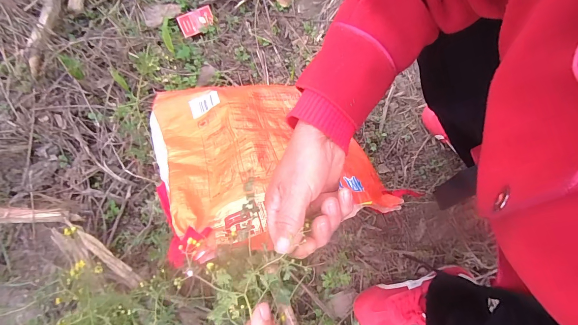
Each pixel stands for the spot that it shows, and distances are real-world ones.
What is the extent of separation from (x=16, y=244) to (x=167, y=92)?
441mm

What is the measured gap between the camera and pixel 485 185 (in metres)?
0.294

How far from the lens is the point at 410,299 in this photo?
23.13 inches

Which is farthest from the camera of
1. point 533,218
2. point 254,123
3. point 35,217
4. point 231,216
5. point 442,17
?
point 35,217

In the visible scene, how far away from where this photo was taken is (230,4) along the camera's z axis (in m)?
0.756

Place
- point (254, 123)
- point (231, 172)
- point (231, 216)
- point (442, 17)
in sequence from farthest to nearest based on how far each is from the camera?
point (254, 123) → point (231, 172) → point (231, 216) → point (442, 17)

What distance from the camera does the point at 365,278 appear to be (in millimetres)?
679

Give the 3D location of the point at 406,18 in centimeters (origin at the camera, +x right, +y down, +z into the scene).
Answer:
(10.5, -12.9, 27.9)

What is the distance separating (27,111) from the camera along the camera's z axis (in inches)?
27.10

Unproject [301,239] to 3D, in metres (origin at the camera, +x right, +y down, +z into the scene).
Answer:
(0.010, 0.064, 0.266)

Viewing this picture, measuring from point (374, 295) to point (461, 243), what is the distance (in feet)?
0.687

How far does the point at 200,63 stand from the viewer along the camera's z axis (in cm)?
74.6

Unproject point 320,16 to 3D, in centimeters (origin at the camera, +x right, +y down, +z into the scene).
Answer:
(7.7, -35.5, 75.9)

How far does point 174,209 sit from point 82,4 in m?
0.657

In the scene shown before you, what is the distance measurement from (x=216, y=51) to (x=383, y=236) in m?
0.572

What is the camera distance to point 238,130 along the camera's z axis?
1.659ft

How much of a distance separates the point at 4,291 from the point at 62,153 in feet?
0.945

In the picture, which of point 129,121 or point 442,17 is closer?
point 442,17

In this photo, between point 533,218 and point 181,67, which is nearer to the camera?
point 533,218

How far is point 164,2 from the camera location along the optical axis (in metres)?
0.744

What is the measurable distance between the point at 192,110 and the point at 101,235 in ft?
1.107

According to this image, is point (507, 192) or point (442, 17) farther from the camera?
point (442, 17)

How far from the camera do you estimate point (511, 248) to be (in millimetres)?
250
